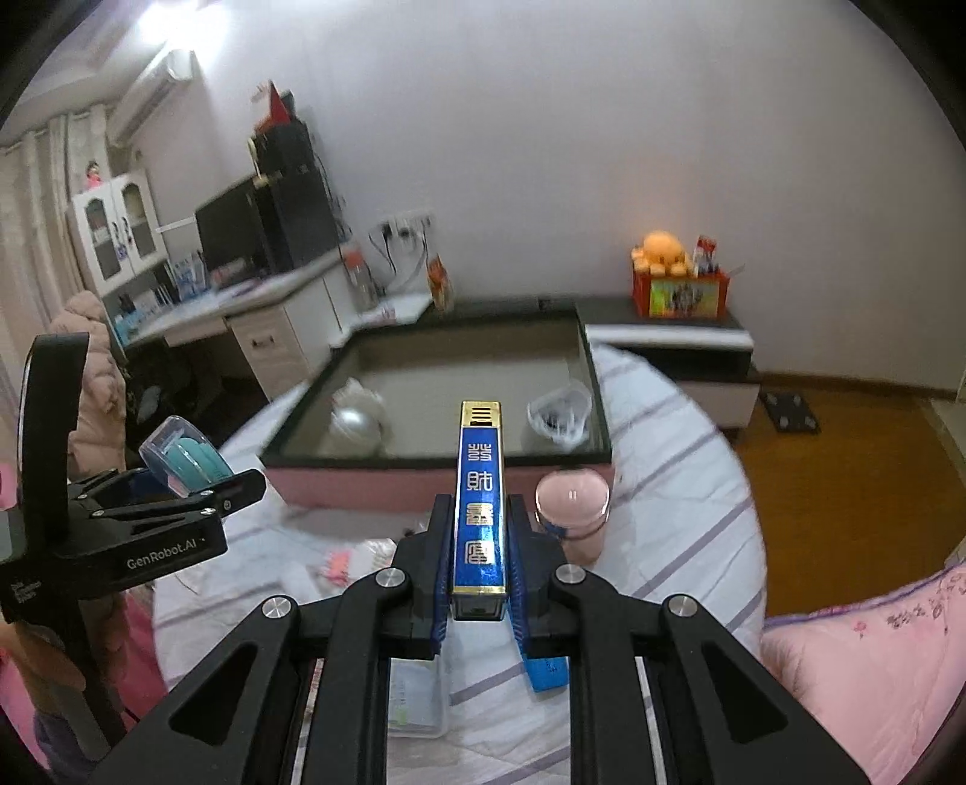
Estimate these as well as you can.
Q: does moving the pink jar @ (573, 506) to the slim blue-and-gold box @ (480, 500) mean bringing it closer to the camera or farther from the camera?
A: closer
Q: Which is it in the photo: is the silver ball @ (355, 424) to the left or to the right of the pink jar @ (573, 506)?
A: left
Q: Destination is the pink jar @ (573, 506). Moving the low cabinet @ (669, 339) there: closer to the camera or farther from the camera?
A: closer
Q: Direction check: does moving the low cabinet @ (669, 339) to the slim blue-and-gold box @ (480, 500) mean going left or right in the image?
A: left
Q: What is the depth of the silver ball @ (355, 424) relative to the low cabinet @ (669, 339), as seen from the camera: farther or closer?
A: closer
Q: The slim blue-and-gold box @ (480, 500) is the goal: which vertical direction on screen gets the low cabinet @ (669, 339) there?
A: down
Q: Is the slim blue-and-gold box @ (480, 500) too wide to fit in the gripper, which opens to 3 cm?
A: no
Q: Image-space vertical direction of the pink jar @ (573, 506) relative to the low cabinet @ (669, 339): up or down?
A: down
